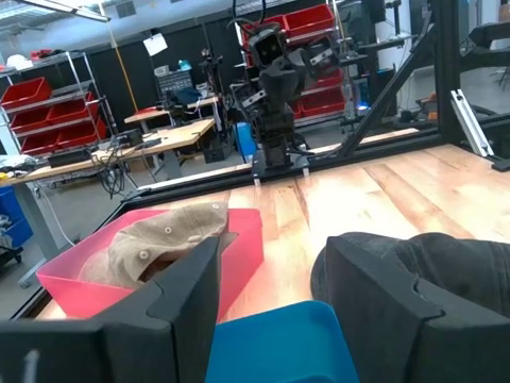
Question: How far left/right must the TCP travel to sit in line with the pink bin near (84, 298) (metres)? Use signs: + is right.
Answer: -0.201

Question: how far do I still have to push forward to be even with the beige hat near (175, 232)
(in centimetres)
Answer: 30.9

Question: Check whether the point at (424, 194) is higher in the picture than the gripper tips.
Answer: yes

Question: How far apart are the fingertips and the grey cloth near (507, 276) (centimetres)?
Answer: 26.2

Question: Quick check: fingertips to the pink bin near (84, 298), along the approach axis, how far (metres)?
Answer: 0.243

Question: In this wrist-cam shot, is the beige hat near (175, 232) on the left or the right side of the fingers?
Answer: left

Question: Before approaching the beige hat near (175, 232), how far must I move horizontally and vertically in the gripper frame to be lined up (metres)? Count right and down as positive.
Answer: -0.100, 0.144

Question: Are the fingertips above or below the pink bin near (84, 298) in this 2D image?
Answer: above

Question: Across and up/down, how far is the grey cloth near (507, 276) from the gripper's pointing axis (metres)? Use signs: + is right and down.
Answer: 0.200, 0.098

